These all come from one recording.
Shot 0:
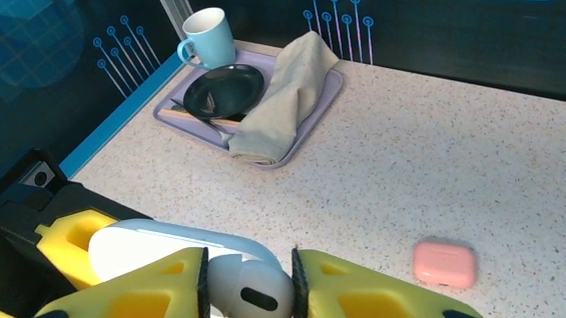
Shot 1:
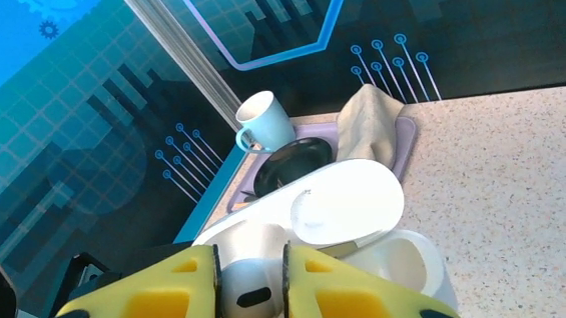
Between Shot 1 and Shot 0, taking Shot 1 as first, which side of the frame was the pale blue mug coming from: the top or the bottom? the bottom
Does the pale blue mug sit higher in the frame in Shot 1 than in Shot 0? no
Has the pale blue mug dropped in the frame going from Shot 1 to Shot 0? no
